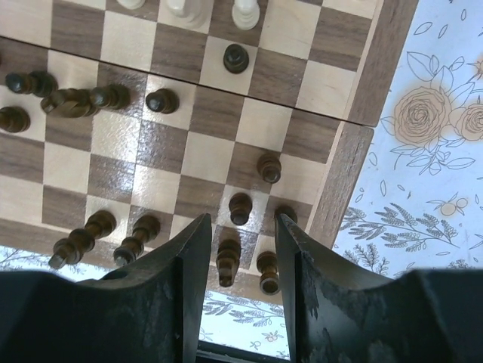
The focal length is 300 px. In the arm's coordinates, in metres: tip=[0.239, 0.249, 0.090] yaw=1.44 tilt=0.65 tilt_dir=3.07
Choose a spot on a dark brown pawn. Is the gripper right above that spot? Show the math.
Dark brown pawn: pixel (13, 117)
Spot straight below the gripper: (244, 203)
Gap right in the image ≈ -0.141 m
Gap up in the image ≈ 0.054 m
Image right, in the arm's axes = (cos(yaw), sin(yaw)) = (cos(1.44), sin(1.44)) = (0.130, 0.991)
Image up, in the arm's axes = (-sin(yaw), cos(yaw)) = (-0.991, 0.130)
Move = gap right * image right + gap up * image up = -0.141 * (0.130, 0.991) + 0.054 * (-0.991, 0.130) = (-0.072, -0.133) m
Goal = tip + move = (0.239, 0.249) + (-0.072, -0.133) = (0.167, 0.116) m
Length of the move = sqrt((-0.072)^2 + (-0.133)^2) = 0.151 m
Lined up (within 0.02 m)? 0.151 >= 0.02, so no
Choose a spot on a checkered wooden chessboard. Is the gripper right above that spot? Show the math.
Checkered wooden chessboard: pixel (324, 56)
Spot straight below the gripper: (244, 203)
Gap right in the image ≈ 0.048 m
Gap up in the image ≈ 0.087 m
Image right, in the arm's axes = (cos(yaw), sin(yaw)) = (cos(1.44), sin(1.44)) = (0.130, 0.991)
Image up, in the arm's axes = (-sin(yaw), cos(yaw)) = (-0.991, 0.130)
Move = gap right * image right + gap up * image up = 0.048 * (0.130, 0.991) + 0.087 * (-0.991, 0.130) = (-0.080, 0.059) m
Goal = tip + move = (0.239, 0.249) + (-0.080, 0.059) = (0.159, 0.308) m
Length of the move = sqrt((-0.080)^2 + 0.059^2) = 0.099 m
Lined up (within 0.02 m)? 0.099 >= 0.02, so no
